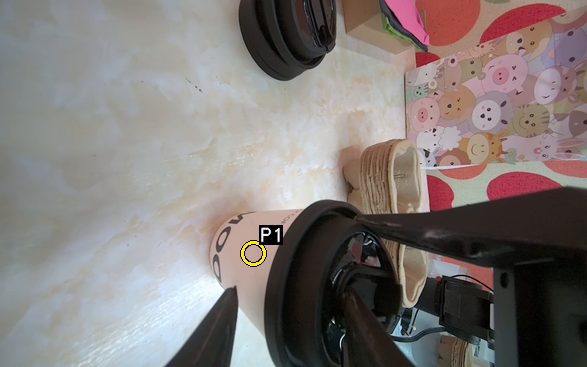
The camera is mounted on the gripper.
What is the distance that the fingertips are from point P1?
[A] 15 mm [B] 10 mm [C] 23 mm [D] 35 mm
D

